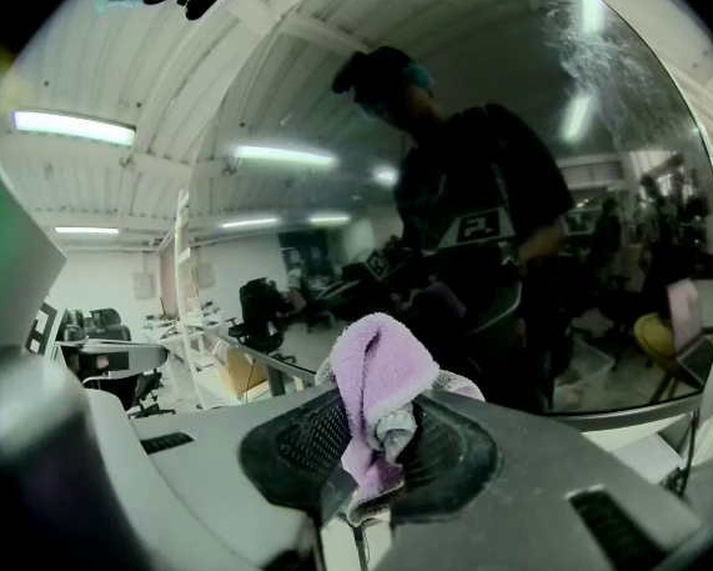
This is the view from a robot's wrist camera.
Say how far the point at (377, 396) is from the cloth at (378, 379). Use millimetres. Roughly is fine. 8
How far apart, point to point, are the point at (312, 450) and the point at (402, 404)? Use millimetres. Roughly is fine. 45
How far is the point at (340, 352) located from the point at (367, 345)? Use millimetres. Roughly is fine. 14
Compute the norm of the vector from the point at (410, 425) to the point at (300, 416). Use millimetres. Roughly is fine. 48
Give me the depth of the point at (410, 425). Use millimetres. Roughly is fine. 70
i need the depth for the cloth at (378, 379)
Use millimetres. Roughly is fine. 83
